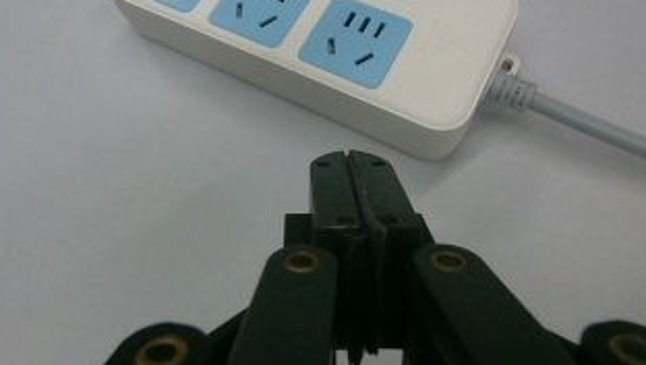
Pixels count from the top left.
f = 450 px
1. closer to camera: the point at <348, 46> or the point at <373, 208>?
The point at <373, 208>.
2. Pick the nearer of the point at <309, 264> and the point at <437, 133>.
The point at <309, 264>.
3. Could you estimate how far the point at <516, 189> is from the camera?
17.5 centimetres.
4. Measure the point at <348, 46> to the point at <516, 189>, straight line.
8.5 centimetres.
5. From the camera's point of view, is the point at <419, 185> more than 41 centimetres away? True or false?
False.
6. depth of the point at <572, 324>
15.7 centimetres.
